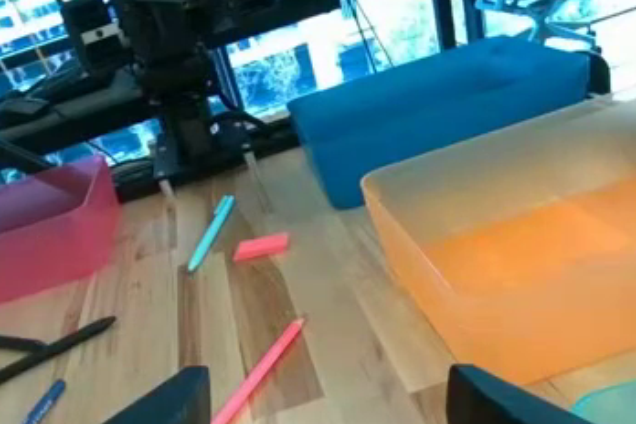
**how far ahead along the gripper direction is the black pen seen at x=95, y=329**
336 millimetres

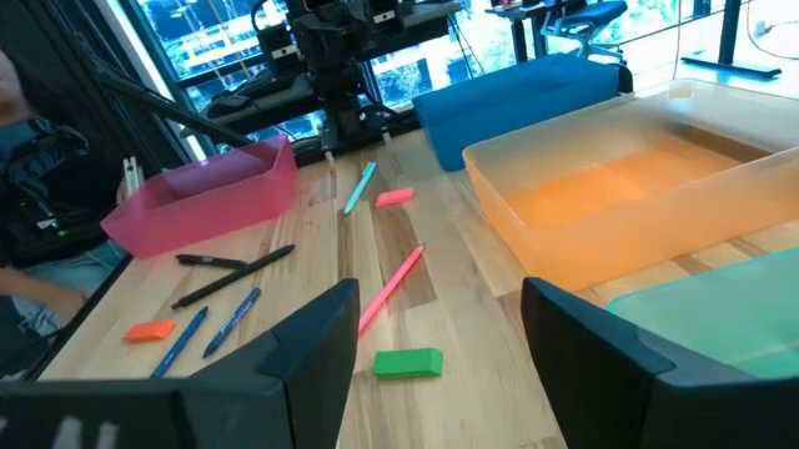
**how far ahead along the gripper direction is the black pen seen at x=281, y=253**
336 millimetres

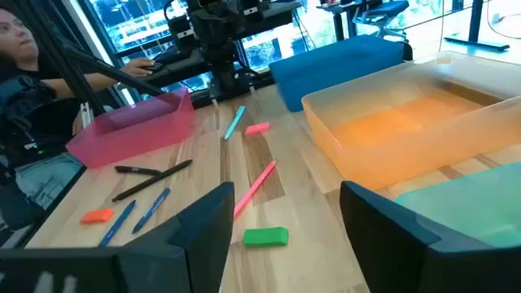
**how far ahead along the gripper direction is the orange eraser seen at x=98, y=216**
245 millimetres

